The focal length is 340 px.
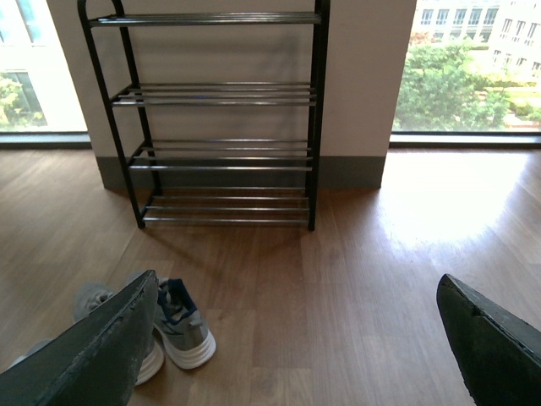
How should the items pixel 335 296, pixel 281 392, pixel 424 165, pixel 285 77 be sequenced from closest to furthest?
pixel 281 392 → pixel 335 296 → pixel 285 77 → pixel 424 165

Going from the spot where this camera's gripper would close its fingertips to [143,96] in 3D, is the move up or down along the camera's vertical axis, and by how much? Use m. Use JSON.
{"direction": "up", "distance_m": 0.331}

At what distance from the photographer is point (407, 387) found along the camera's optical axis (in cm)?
59.2

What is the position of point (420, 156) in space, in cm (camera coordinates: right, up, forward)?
(61.8, 21.0, 138.3)

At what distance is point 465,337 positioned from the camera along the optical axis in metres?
0.086

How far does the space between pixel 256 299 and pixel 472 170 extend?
1007 mm

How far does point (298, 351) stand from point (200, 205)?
585 mm

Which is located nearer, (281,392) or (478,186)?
(281,392)

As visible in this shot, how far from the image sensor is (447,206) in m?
1.072

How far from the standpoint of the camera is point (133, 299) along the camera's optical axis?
0.083m

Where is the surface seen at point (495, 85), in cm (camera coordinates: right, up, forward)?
(91.3, 49.2, 135.2)

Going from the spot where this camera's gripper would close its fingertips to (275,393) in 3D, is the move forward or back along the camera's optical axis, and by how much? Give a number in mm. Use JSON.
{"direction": "forward", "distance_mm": 488}

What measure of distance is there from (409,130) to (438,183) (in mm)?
366

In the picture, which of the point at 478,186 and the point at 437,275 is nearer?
the point at 437,275

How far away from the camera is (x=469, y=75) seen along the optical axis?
1.340 metres

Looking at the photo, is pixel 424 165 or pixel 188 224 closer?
pixel 188 224

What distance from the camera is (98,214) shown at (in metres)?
1.042

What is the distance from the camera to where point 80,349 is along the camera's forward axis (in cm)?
6.6

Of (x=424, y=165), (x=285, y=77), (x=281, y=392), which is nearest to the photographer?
(x=281, y=392)

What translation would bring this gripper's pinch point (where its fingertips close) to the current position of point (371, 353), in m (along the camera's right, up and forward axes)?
(0.188, -0.261, 0.550)

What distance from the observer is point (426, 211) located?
1.050 meters

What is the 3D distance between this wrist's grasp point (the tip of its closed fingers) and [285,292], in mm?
699

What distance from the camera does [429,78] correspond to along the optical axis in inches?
53.33

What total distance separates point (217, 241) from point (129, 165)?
14.21 inches

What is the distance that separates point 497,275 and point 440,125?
845 mm

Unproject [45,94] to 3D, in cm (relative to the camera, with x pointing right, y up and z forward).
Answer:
(-99.9, 49.9, 147.5)

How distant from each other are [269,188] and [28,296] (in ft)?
2.397
